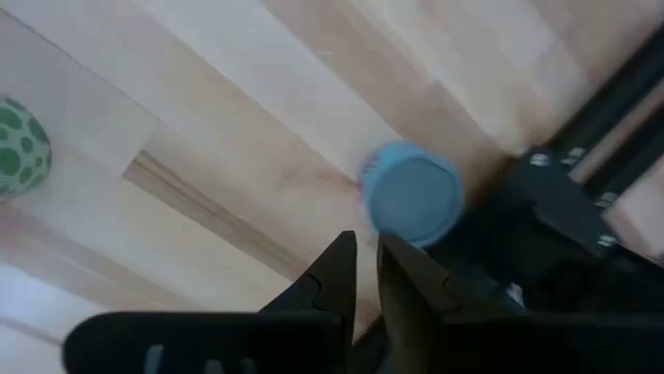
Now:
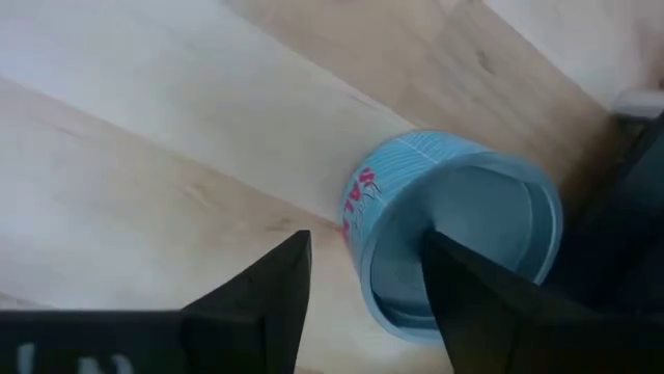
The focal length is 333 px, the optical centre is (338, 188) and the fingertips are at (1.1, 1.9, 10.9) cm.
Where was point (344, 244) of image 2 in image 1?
[359, 194]
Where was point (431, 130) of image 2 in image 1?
[409, 141]
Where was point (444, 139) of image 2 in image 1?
[415, 145]
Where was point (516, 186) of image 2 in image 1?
[445, 173]
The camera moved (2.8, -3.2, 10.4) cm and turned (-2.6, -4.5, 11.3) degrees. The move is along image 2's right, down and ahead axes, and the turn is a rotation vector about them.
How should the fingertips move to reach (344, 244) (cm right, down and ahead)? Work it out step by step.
Match in image 1: (359, 194)
Lens distortion: small
Corrected for the turn = (359, 194) rotated by (2.6, 4.5, -11.3) degrees = (385, 172)
Disparity in y = 172 - 244 = -72 px
Pixels from centre = 172 - 188 = -16 px
Depth = (focal length × move down - pixels from centre × move ahead) / disparity = (333 × (-3.2) - (-16) × 10.4) / (-72) = (-1065.6 - (-166.4)) / (-72) = -899.2 / (-72) = 12.5 cm
Right of the camera = (x - centre x) × depth / focal length = (344 - 338) × 12.5 / 333 = 0.2 cm
Down from the camera = (y - centre y) × depth / focal length = (244 - 188) × 12.5 / 333 = 2.1 cm
Offset = (right, down, depth) - fingertips = (0.2, 2.1, 12.5) - (1.1, 1.9, 10.9) = (-0.9, 0.2, 1.6) cm
Is that point where the fingertips would close? maybe
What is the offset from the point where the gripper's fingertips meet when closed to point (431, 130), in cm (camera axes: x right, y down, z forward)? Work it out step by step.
Match in image 1: (409, 141)
Lens distortion: small
Corrected for the turn = (409, 141) rotated by (2.6, 4.5, -11.3) degrees = (425, 108)
Disparity in y = 108 - 130 = -22 px
Pixels from centre = 108 - 188 = -80 px
Depth = (focal length × move down - pixels from centre × move ahead) / disparity = (333 × (-3.2) - (-80) × 10.4) / (-22) = (-1065.6 - (-832)) / (-22) = -233.6 / (-22) = 10.6 cm
Right of the camera = (x - centre x) × depth / focal length = (431 - 338) × 10.6 / 333 = 3.0 cm
Down from the camera = (y - centre y) × depth / focal length = (130 - 188) × 10.6 / 333 = -1.8 cm
Offset = (right, down, depth) - fingertips = (3.0, -1.8, 10.6) - (1.1, 1.9, 10.9) = (1.9, -3.7, -0.3) cm
Is that point where the fingertips would close? no
